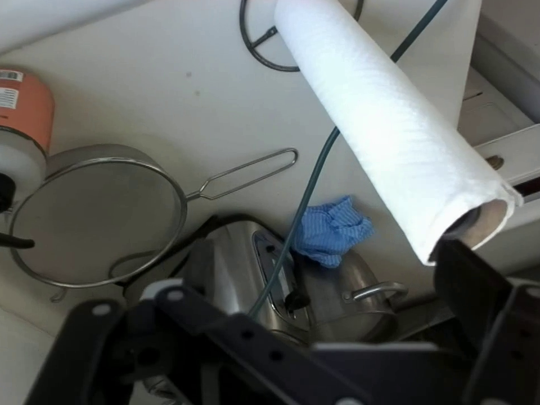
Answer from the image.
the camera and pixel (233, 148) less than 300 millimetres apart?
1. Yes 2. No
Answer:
2
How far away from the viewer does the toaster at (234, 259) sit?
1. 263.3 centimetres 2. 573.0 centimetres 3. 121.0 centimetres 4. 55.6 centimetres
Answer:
4
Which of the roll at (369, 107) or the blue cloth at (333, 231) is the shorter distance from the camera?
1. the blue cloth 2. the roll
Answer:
2
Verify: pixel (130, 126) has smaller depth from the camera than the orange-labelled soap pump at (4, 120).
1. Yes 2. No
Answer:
2
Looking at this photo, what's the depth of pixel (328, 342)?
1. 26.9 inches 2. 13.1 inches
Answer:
1
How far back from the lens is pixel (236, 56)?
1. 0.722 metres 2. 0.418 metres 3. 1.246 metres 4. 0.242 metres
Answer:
2
